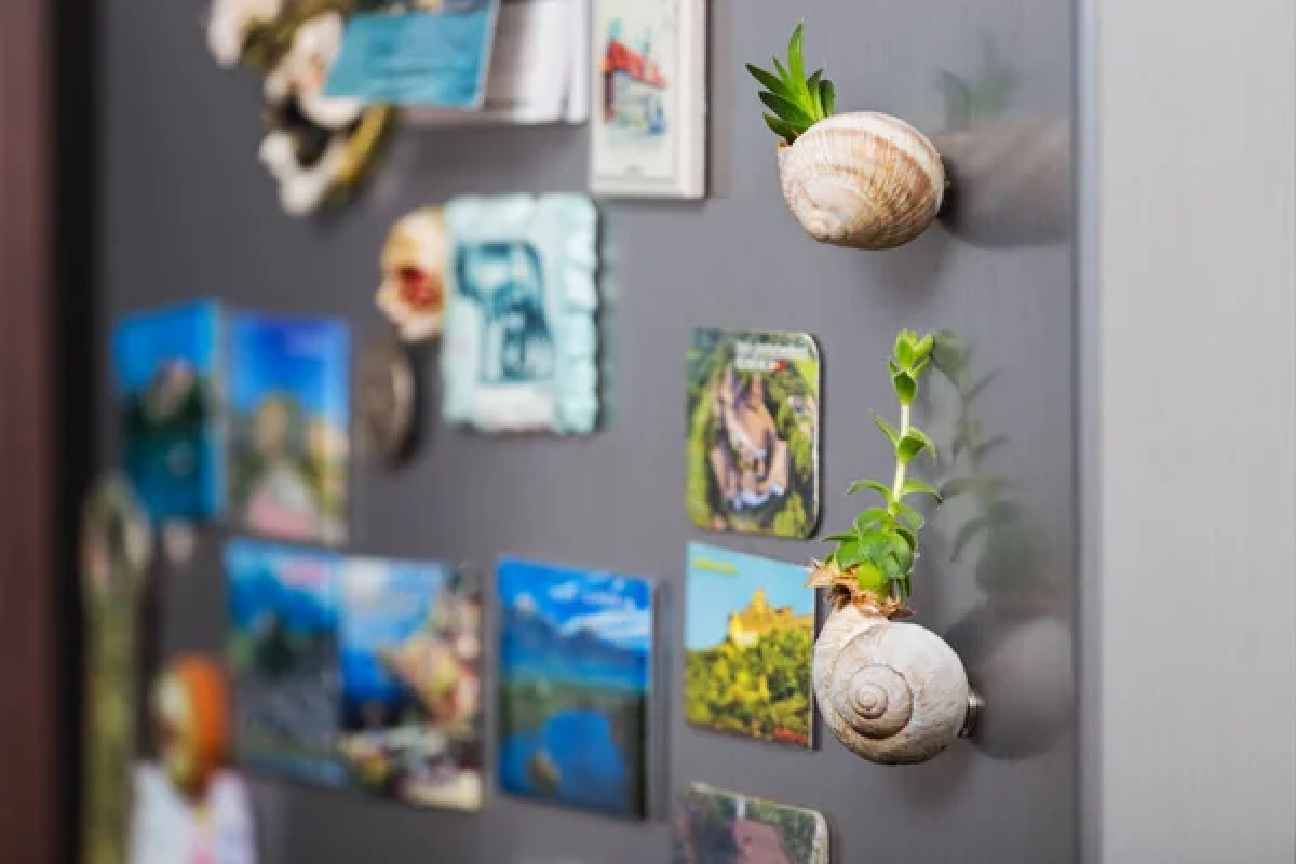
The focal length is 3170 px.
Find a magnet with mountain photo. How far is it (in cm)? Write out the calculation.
Position in the image: (575, 687)
Opposite edges: (564, 567), (586, 808)
Size in the image = √((586 - 564)² + (808 - 567)²) = 242 px
Physical size ≈ 6.6 cm
Depth = focal length × physical size / size in the image = 3170 × 6.6 / 242 = 86.5 cm
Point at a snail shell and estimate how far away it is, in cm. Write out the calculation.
Position in the image: (862, 180)
Opposite edges: (780, 171), (942, 189)
Size in the image = √((942 - 780)² + (189 - 171)²) = 163 px
Physical size ≈ 3.8 cm
Depth = focal length × physical size / size in the image = 3170 × 3.8 / 163 = 73.9 cm
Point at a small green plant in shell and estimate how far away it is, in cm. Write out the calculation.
Position in the image: (895, 513)
Opposite edges: (865, 608), (925, 335)
Size in the image = √((925 - 865)² + (608 - 335)²) = 280 px
Physical size ≈ 6.6 cm
Depth = focal length × physical size / size in the image = 3170 × 6.6 / 280 = 74.7 cm
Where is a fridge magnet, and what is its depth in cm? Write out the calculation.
Position in the image: (871, 608)
Opposite edges: (888, 763), (901, 331)
Size in the image = √((901 - 888)² + (763 - 331)²) = 432 px
Physical size ≈ 10.0 cm
Depth = focal length × physical size / size in the image = 3170 × 10.0 / 432 = 73.4 cm
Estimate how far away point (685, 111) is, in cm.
81.2
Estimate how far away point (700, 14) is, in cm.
81.1
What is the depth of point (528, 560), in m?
0.874
